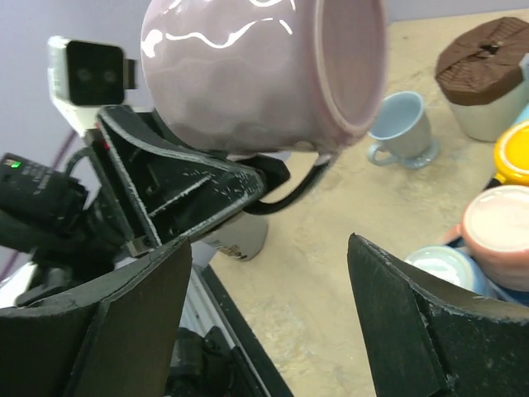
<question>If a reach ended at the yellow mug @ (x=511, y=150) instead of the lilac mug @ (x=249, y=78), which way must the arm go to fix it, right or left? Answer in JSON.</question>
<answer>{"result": "left"}</answer>
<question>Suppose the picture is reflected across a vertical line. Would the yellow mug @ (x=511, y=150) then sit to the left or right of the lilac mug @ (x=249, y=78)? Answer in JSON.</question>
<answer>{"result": "left"}</answer>
